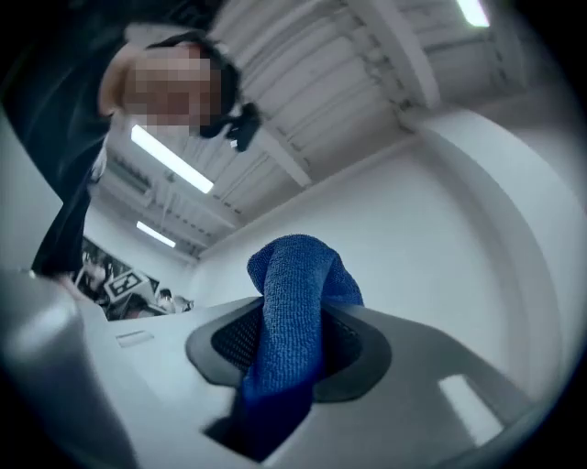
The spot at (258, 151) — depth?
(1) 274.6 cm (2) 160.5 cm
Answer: 2
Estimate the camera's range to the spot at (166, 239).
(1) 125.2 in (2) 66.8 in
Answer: 1
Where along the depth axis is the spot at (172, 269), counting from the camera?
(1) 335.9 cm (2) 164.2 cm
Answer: 1
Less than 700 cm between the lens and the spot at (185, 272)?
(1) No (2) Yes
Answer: 2
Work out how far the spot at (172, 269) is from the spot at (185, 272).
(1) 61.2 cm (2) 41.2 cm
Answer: 2
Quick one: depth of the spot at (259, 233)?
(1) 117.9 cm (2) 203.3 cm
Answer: 2
